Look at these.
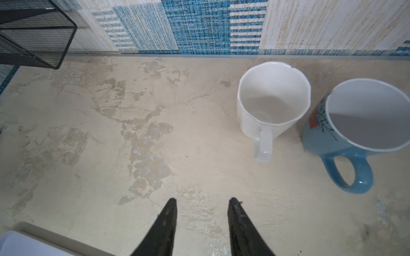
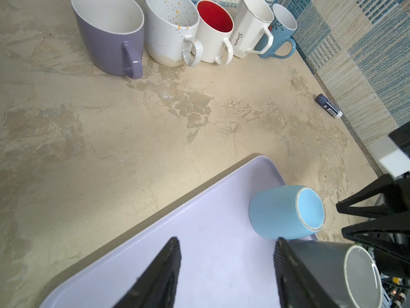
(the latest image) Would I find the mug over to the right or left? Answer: left
